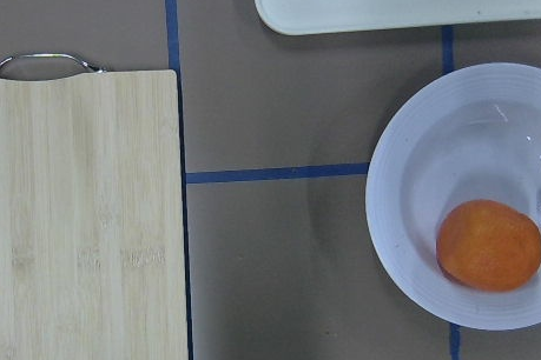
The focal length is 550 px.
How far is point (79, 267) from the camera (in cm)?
48.2
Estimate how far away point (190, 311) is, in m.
0.490
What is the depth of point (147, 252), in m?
0.482
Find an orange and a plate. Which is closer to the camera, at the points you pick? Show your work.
Orange: pixel (489, 245), depth ≈ 42.4 cm
Plate: pixel (479, 133), depth ≈ 47.3 cm
Comparison: 42.4 < 47.3
Closer to the camera: orange
